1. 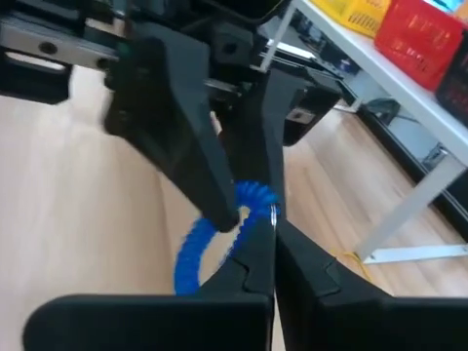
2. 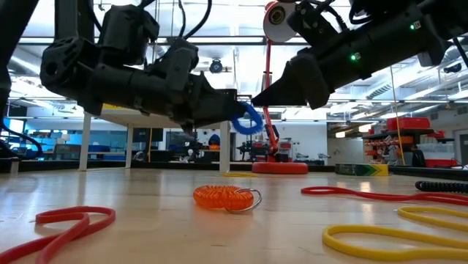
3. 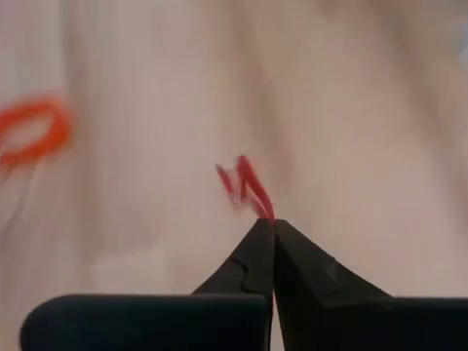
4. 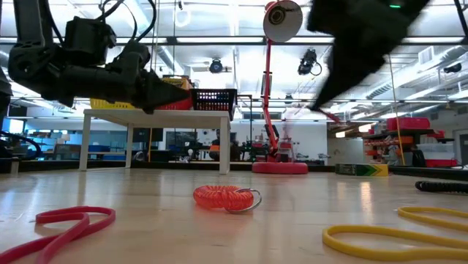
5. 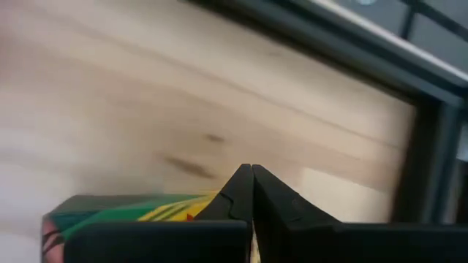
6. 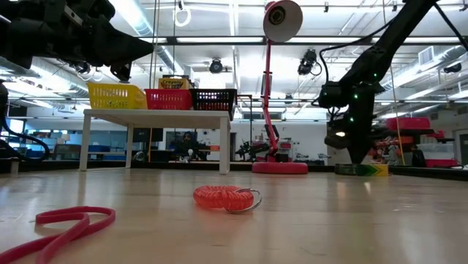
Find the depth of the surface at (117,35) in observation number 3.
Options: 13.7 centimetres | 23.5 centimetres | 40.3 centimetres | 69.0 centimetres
23.5 centimetres
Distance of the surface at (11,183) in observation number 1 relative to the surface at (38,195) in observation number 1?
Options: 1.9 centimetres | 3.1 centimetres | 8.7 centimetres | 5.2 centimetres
1.9 centimetres
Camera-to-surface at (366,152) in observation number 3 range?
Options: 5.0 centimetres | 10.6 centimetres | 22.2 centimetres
22.2 centimetres
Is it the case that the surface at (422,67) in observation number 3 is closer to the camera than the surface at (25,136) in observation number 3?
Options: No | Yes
No
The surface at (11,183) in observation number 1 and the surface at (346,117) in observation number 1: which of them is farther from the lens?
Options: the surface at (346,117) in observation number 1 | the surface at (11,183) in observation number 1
the surface at (346,117) in observation number 1
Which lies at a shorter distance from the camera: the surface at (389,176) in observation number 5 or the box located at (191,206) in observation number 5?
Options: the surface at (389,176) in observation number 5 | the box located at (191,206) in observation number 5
the box located at (191,206) in observation number 5
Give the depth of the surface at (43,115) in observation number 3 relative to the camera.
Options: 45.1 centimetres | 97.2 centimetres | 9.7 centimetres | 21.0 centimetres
21.0 centimetres
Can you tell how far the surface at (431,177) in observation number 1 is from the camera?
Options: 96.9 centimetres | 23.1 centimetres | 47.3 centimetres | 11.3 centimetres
23.1 centimetres
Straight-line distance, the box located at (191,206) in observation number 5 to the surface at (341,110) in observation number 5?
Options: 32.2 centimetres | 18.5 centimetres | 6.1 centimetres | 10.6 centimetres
10.6 centimetres
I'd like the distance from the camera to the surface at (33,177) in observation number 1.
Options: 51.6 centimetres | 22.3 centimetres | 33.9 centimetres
22.3 centimetres
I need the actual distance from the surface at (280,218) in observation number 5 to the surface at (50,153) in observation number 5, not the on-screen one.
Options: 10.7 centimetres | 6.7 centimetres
10.7 centimetres
